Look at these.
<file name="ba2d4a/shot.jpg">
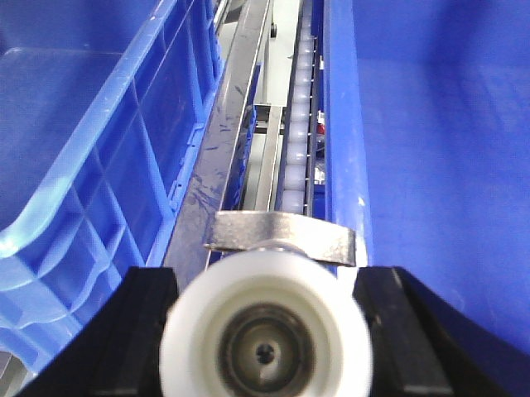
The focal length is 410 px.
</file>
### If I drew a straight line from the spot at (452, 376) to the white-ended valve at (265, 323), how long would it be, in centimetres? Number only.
3.7

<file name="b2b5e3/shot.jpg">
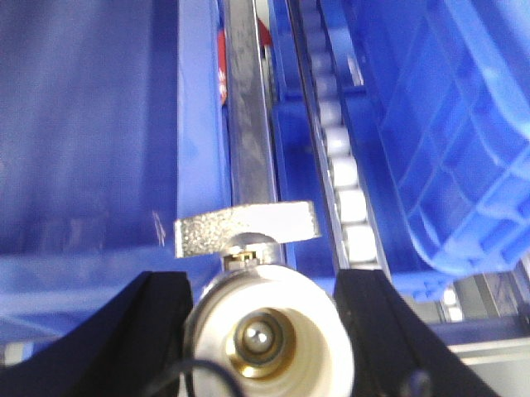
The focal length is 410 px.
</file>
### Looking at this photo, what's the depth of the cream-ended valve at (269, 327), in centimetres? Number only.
9.8

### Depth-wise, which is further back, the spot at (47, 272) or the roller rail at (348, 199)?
roller rail at (348, 199)

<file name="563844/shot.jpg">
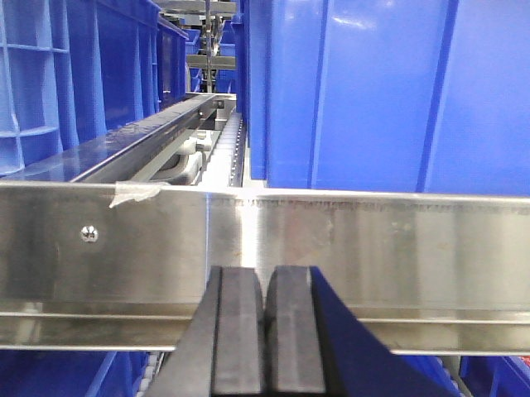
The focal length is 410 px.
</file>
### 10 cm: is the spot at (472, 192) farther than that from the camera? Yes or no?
Yes.

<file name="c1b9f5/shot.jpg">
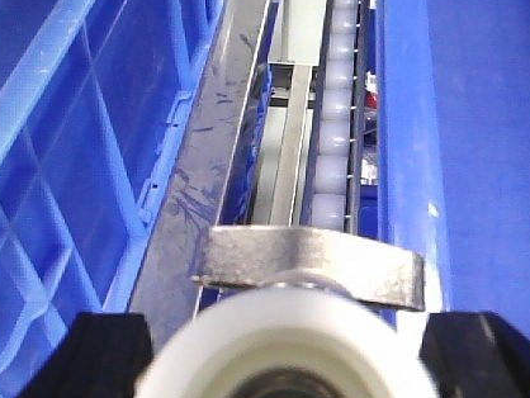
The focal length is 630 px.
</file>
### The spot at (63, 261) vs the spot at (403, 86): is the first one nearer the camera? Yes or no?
No.

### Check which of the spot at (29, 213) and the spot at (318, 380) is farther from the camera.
spot at (29, 213)

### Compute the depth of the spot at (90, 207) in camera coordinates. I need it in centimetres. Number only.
29.9

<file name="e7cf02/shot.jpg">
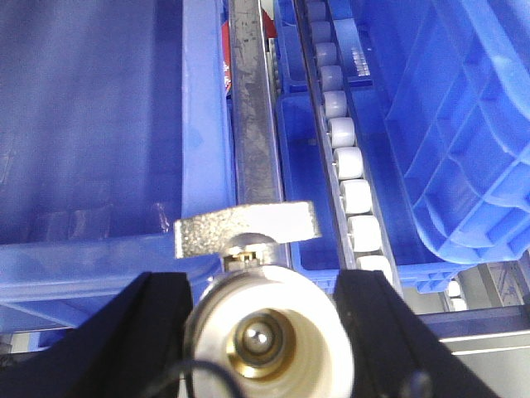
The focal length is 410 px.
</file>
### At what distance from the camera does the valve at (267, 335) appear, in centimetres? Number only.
9.6

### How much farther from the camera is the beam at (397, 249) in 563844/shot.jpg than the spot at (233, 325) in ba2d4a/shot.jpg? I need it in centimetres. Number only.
14.0

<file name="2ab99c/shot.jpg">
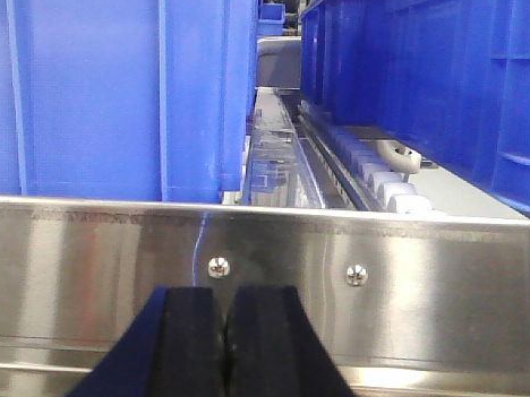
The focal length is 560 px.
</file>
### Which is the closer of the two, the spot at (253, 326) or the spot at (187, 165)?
spot at (253, 326)

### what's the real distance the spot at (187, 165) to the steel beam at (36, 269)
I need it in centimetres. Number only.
8.2

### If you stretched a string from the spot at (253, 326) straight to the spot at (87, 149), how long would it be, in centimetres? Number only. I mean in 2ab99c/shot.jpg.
18.7

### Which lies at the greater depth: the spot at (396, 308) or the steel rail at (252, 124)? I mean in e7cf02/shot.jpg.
steel rail at (252, 124)

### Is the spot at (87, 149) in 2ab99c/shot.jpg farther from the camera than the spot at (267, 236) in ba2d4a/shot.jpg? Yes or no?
Yes.

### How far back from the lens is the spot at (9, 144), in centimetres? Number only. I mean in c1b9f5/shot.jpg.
21.2

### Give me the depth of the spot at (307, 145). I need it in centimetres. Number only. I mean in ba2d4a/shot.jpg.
49.8

